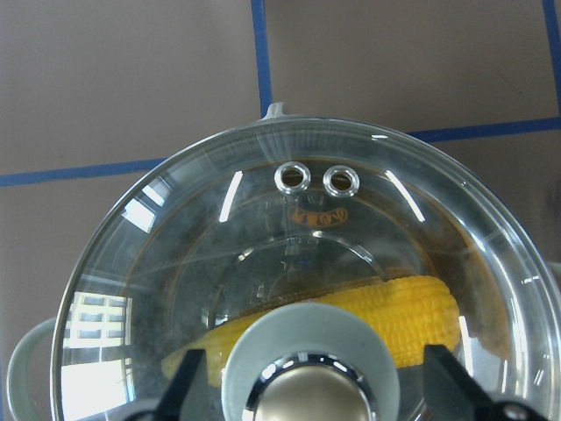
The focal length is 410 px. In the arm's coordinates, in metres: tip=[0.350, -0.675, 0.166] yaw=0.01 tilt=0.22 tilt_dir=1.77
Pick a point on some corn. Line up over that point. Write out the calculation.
Corn: at (399, 317)
Spot straight below the gripper: (313, 360)
Offset right in the picture ≈ 0.051 m
Offset up in the picture ≈ 0.006 m
Picture right, in the arm's axes = (cos(yaw), sin(yaw)) = (cos(0.01), sin(0.01)) = (1.000, 0.010)
Picture up, in the arm's axes = (-sin(yaw), cos(yaw)) = (-0.010, 1.000)
Move = offset right * picture right + offset up * picture up = 0.051 * (1.000, 0.010) + 0.006 * (-0.010, 1.000) = (0.051, 0.007) m
Goal = tip + move = (0.350, -0.675) + (0.051, 0.007) = (0.401, -0.668) m
Distance to move = sqrt(0.051^2 + 0.007^2) = 0.051 m
Lined up before the move (within 0.02 m)? 0.051 >= 0.02, so no
